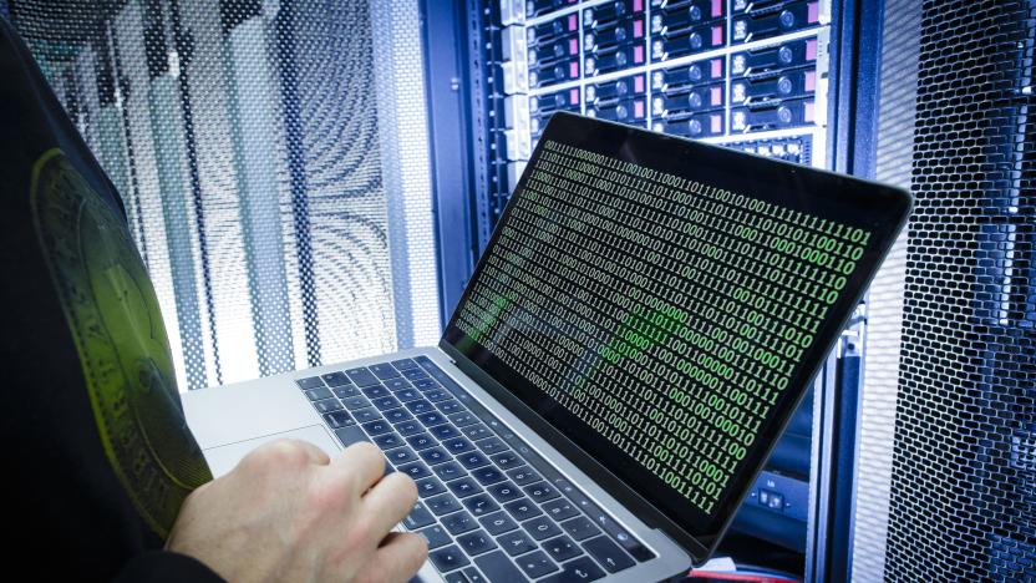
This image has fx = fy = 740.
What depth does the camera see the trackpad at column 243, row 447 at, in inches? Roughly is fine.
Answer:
The camera is 18 in from the trackpad at column 243, row 447.
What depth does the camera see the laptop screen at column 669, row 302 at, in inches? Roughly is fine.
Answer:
The camera is 16 in from the laptop screen at column 669, row 302.
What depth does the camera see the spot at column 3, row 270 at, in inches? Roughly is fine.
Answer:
The camera is 10 in from the spot at column 3, row 270.
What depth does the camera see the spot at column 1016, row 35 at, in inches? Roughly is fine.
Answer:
The camera is 13 in from the spot at column 1016, row 35.
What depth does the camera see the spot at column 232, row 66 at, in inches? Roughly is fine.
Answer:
The camera is 23 in from the spot at column 232, row 66.
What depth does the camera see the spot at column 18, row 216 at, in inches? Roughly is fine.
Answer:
The camera is 11 in from the spot at column 18, row 216.
